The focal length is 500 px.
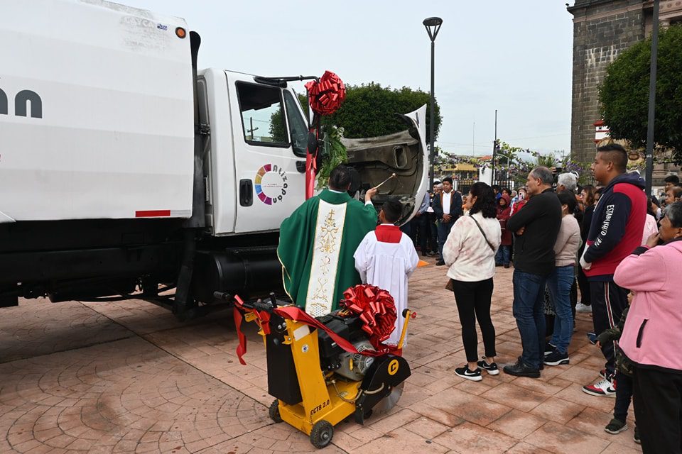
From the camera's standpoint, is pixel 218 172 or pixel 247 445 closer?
pixel 247 445

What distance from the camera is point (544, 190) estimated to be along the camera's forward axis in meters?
4.28

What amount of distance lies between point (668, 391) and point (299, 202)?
378 cm

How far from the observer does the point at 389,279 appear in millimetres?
4160

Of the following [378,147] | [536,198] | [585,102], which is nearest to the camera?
[536,198]

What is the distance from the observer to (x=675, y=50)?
59.2 feet

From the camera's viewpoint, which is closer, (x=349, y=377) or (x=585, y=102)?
(x=349, y=377)

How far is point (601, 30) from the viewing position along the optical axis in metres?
30.0

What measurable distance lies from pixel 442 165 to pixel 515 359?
20.3m

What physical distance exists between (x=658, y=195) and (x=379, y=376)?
72.4ft

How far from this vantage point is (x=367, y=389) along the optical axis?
3.36m

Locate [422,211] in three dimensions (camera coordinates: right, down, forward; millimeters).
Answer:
(1807, -355, 11180)

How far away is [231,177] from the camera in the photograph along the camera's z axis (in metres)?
4.93

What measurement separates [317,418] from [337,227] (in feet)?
5.49

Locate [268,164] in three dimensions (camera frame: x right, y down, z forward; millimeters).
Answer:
(-747, -644, 5211)

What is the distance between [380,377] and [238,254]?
2.30 metres

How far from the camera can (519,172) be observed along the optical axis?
2030cm

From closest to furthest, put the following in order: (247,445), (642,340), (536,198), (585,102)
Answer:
(642,340) < (247,445) < (536,198) < (585,102)

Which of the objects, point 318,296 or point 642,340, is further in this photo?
point 318,296

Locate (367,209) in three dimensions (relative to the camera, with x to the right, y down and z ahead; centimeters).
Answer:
(23, -15, 443)

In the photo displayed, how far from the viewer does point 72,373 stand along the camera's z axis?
454cm

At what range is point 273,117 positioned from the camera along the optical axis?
5340 millimetres

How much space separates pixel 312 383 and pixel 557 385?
2263mm
